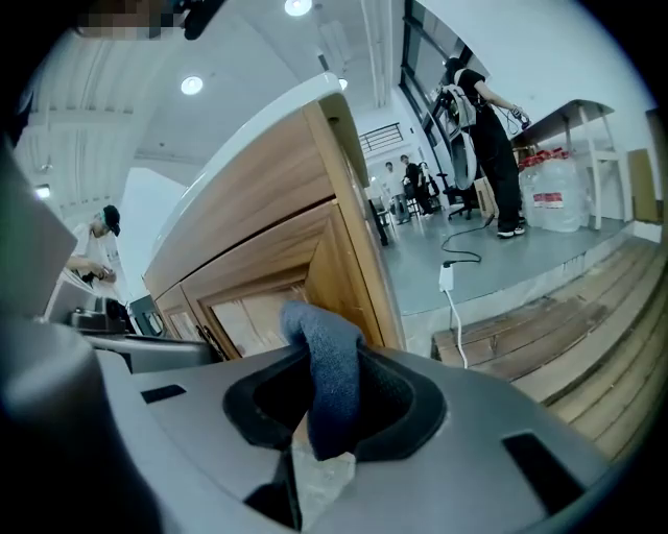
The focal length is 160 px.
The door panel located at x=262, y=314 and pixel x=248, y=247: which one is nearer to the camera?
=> pixel x=248, y=247
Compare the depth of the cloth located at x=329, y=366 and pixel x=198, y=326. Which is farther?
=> pixel x=198, y=326
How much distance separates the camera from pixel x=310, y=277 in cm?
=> 12.3 cm
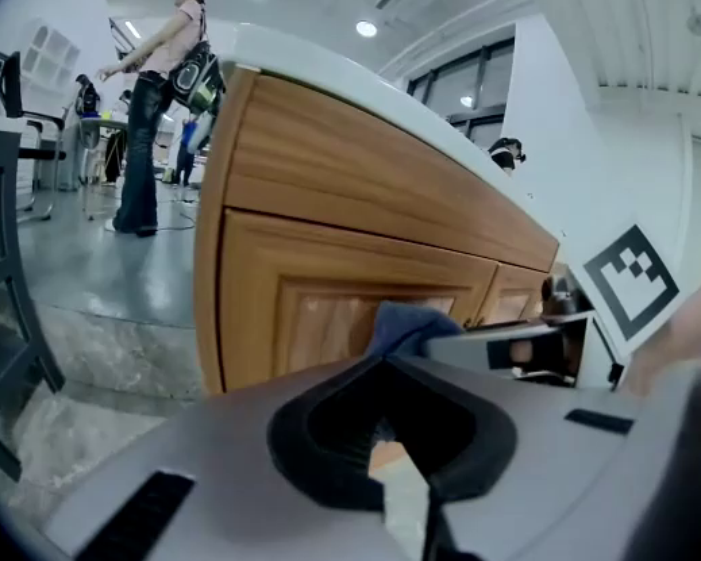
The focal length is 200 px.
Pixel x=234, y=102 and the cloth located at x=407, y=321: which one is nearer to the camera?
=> pixel x=234, y=102
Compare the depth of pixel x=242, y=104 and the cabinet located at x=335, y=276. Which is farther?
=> the cabinet located at x=335, y=276
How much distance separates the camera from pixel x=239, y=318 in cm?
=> 12.1 cm
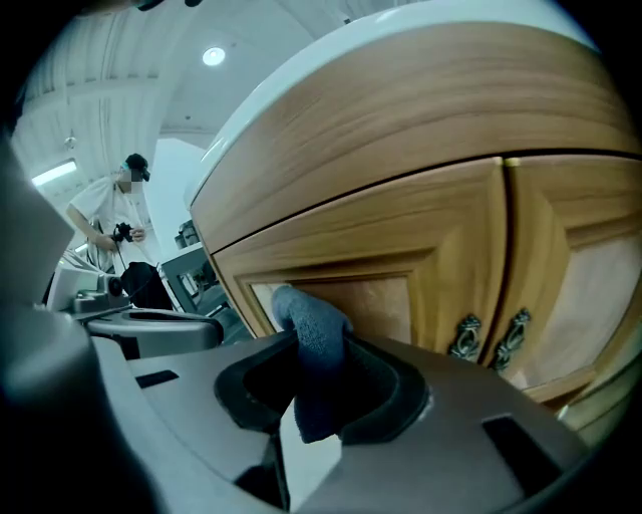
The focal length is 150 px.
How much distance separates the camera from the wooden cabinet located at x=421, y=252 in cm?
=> 6.7 cm
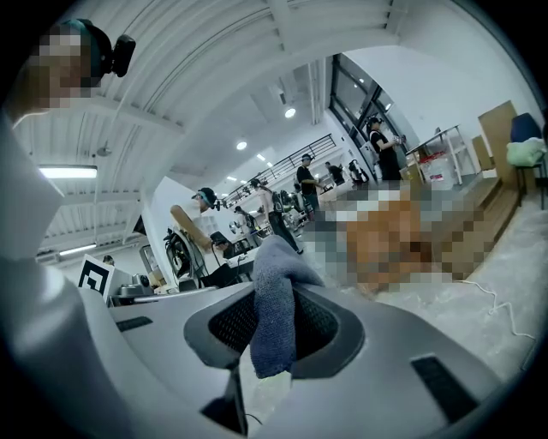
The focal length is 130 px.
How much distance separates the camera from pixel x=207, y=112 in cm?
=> 130.5 cm
